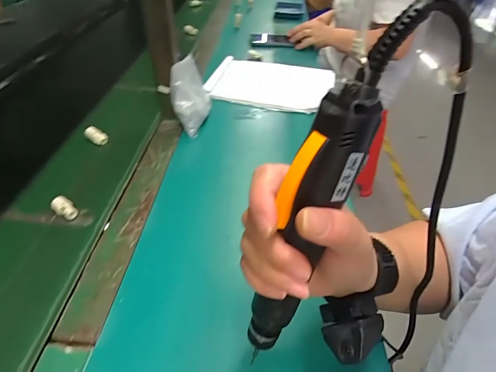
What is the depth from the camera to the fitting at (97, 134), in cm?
60.3
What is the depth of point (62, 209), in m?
0.45
